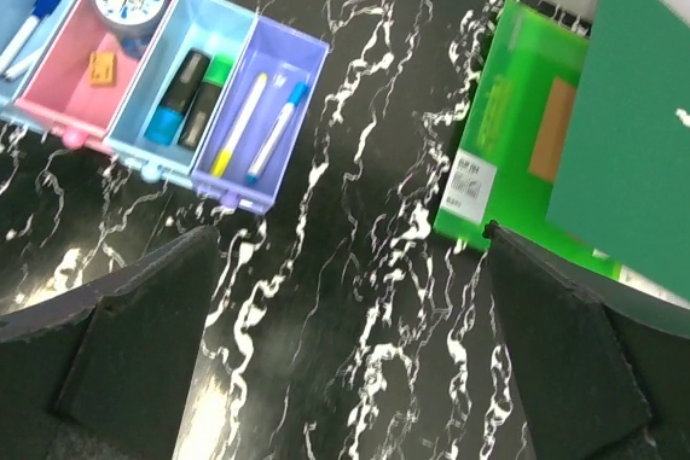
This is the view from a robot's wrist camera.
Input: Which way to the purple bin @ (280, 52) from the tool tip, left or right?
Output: left
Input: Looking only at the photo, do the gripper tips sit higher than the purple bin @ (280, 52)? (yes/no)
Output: no
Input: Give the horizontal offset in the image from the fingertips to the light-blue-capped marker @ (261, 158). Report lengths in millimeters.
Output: 91 mm to the left
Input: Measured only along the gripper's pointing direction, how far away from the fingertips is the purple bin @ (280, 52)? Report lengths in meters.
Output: around 0.341 m
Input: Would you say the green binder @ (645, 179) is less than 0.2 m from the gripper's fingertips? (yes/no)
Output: no
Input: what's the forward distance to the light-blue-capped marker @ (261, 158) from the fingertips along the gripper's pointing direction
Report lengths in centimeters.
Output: around 24.3 cm
